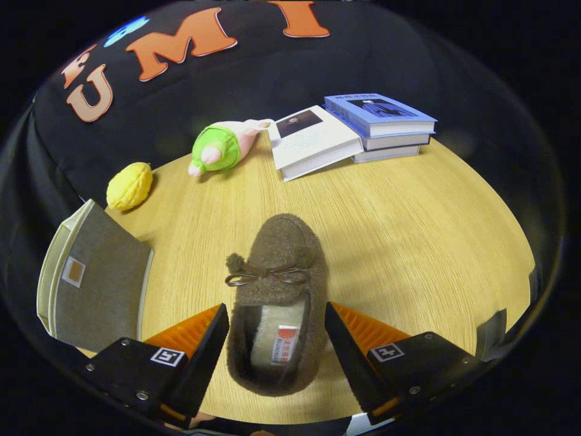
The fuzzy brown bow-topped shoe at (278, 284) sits 6.2 inches from the camera.
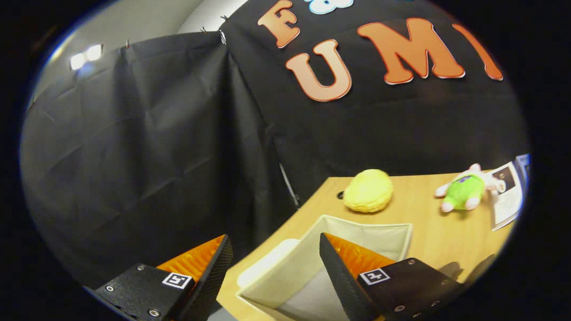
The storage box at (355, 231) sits 11.6 inches from the camera.
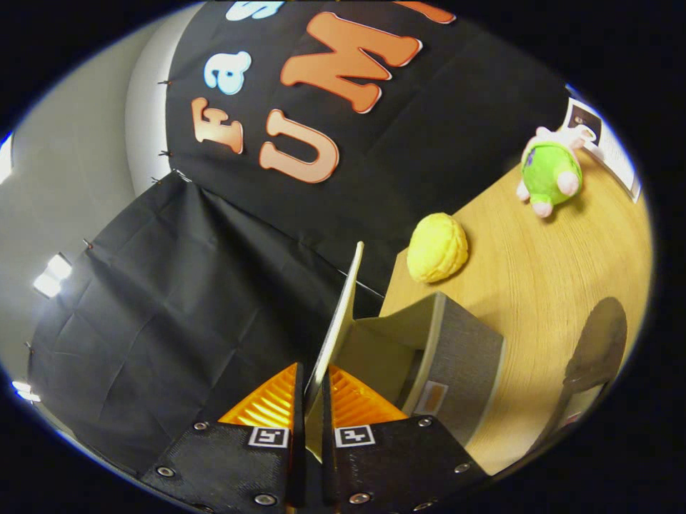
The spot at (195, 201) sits 41.4 inches from the camera.
